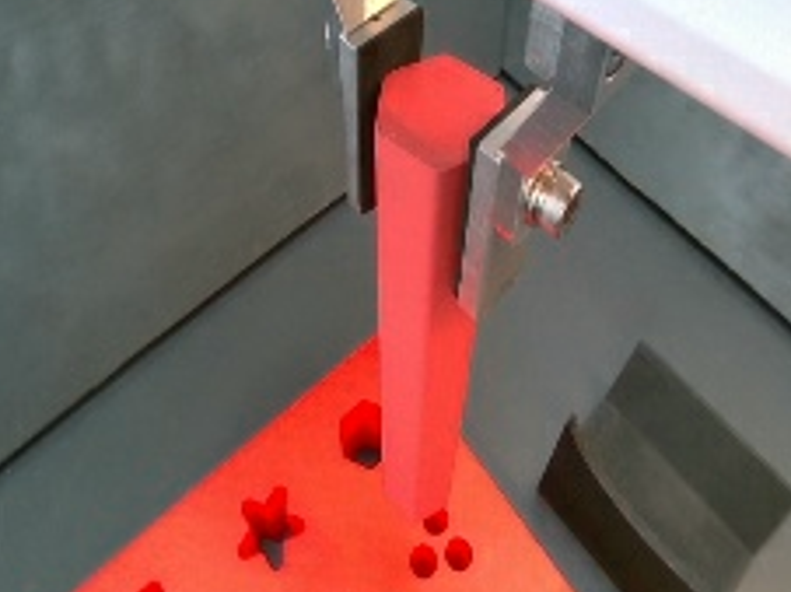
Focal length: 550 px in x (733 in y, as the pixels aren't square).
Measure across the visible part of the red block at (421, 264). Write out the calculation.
Actual span ≈ 14.8 cm
Edges: (394, 500), (446, 58)
Span in the image = √((446 - 394)² + (500 - 58)²) = 445 px
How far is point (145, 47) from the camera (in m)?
0.391
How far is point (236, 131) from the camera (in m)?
0.429
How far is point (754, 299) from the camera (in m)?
0.447
